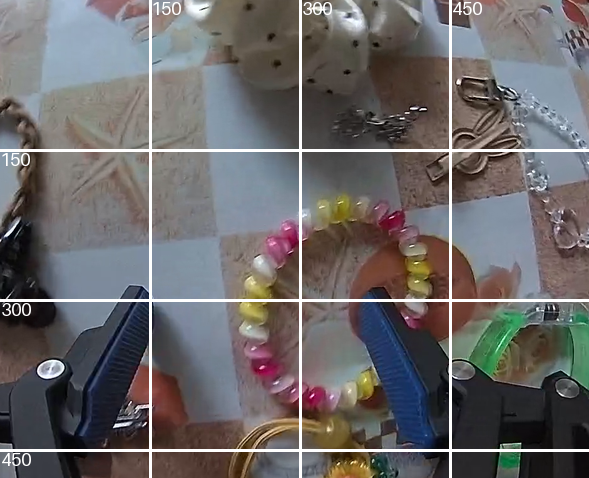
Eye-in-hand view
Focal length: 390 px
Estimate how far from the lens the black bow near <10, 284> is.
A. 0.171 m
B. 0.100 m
B. 0.100 m
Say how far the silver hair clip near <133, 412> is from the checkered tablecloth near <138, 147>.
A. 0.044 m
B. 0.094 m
B. 0.094 m
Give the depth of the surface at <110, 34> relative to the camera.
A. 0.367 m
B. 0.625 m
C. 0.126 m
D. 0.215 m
C. 0.126 m
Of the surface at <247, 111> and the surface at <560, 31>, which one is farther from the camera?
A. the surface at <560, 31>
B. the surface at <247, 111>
A. the surface at <560, 31>
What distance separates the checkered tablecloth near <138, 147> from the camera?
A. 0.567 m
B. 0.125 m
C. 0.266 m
B. 0.125 m
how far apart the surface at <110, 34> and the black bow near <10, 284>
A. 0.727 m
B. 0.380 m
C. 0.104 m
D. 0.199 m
C. 0.104 m
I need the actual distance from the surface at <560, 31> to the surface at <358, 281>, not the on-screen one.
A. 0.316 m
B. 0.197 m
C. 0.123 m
B. 0.197 m
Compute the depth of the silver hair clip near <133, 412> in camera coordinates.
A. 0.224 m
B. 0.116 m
B. 0.116 m
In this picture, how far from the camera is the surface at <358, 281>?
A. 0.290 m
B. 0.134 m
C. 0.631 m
B. 0.134 m
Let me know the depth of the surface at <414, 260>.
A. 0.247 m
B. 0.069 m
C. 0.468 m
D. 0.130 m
D. 0.130 m
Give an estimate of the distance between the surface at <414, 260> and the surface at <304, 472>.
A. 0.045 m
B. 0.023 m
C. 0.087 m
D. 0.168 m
C. 0.087 m
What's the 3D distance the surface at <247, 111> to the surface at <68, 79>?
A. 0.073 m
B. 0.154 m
A. 0.073 m
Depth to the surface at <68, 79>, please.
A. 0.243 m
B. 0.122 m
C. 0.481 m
B. 0.122 m
